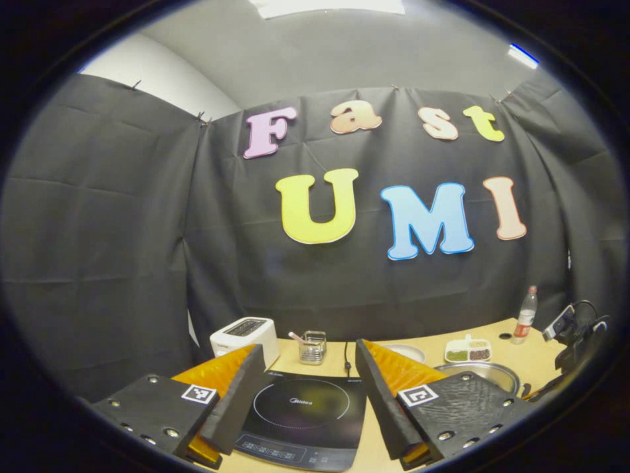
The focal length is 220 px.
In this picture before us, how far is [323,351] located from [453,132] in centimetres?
126.5

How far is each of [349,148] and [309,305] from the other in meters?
0.79

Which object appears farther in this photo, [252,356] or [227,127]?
[227,127]

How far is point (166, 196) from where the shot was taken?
85.2 centimetres

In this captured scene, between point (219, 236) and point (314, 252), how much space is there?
450mm

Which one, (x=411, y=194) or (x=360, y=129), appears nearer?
(x=411, y=194)

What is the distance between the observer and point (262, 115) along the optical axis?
3.441 feet

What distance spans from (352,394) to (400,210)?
0.73m

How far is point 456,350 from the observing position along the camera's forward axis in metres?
0.50

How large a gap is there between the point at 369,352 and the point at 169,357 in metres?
0.97

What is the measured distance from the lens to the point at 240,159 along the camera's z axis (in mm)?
988

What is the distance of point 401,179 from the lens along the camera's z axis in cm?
81.5

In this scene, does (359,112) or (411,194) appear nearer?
(411,194)

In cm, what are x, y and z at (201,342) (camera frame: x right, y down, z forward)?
(-59.0, 62.4, 86.2)

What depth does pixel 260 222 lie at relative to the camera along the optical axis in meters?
0.89

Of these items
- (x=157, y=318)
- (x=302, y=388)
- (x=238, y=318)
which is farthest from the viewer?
(x=238, y=318)

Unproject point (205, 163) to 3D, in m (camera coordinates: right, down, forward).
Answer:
(-0.606, -0.462, 1.005)

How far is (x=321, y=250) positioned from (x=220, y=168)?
730 mm

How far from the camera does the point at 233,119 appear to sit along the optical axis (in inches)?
42.85

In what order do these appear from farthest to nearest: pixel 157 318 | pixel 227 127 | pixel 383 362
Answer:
pixel 227 127 > pixel 157 318 > pixel 383 362

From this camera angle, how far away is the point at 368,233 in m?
0.81

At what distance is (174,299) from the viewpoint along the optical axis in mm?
761

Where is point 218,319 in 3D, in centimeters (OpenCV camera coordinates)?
(-45.9, 44.4, 86.2)
